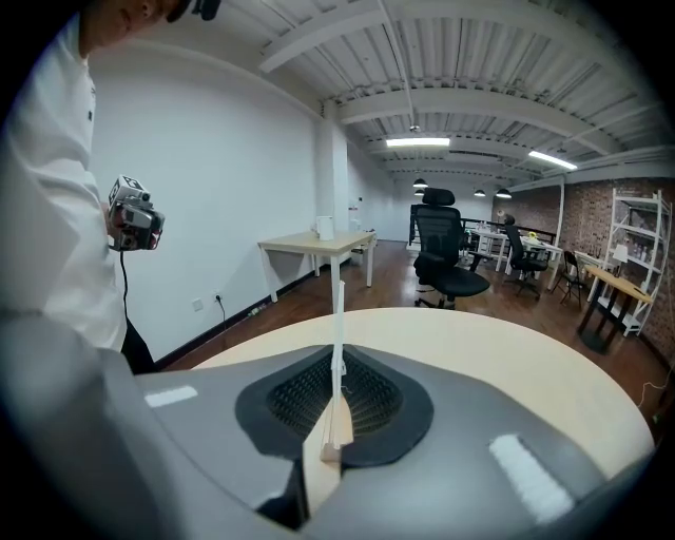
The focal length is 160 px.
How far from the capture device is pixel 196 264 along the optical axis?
1.044m

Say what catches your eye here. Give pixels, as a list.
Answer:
- card [338,317]

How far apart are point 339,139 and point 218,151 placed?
6.381 ft

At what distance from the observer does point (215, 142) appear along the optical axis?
3.119 feet

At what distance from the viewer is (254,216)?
4.881 feet

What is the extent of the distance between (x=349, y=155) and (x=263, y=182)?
2.510 metres

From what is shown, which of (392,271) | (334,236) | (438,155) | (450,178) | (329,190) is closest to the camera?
(334,236)

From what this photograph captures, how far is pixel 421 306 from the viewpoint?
163.0 cm

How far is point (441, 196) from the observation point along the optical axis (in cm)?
124.6

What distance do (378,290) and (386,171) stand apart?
503.7 centimetres

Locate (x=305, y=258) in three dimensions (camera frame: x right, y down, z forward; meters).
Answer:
(-0.496, -0.133, 2.330)

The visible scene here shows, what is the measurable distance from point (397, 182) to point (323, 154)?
3.998 metres

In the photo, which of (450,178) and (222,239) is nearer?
(222,239)

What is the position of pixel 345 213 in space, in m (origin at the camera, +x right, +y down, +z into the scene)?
(0.120, -0.981, 2.787)

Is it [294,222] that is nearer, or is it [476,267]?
[476,267]

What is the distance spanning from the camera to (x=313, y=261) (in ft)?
8.213

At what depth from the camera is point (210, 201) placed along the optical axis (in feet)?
3.502

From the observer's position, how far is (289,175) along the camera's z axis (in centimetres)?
179.4
